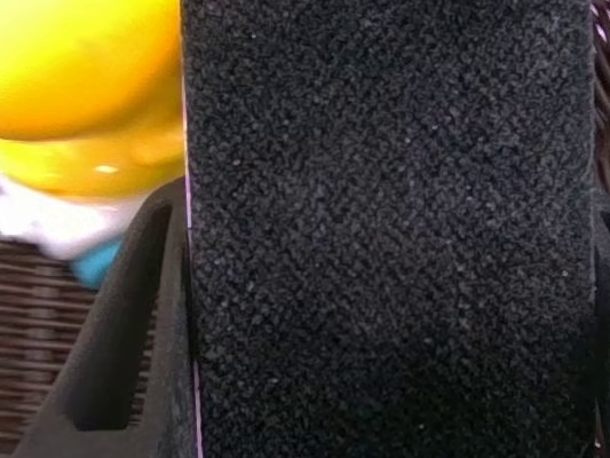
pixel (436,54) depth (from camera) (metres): 0.10
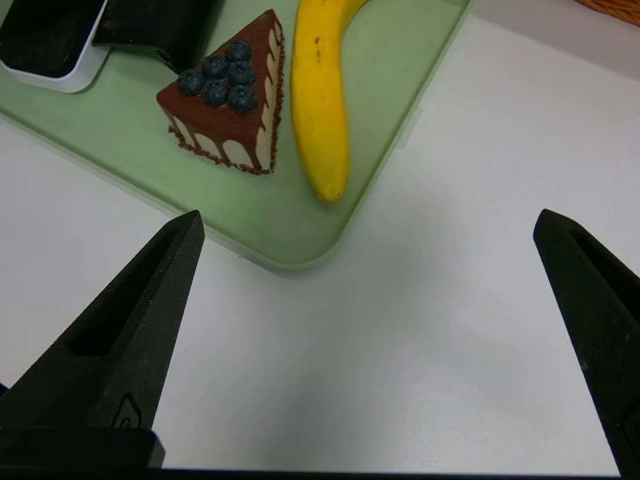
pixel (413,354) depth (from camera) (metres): 0.25
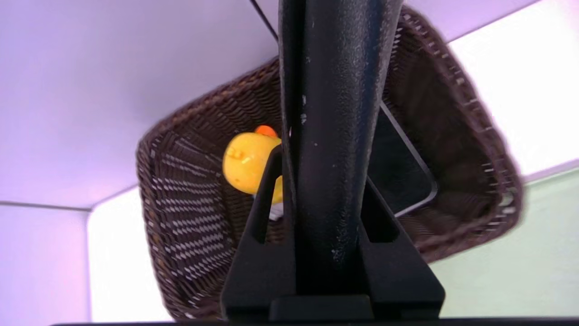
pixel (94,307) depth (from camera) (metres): 0.42
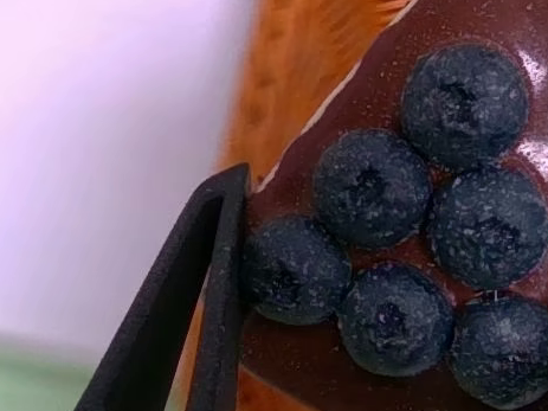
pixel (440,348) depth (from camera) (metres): 0.11
